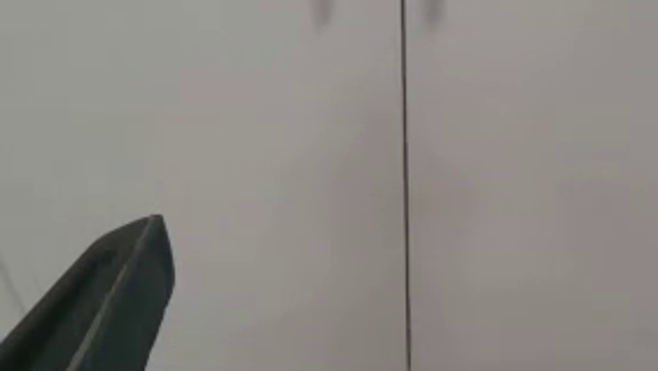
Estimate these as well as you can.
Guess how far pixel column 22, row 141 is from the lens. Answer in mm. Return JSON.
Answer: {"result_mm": 723}
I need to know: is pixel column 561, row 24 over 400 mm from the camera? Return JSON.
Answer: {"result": true}
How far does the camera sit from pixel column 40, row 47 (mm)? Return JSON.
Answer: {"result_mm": 667}
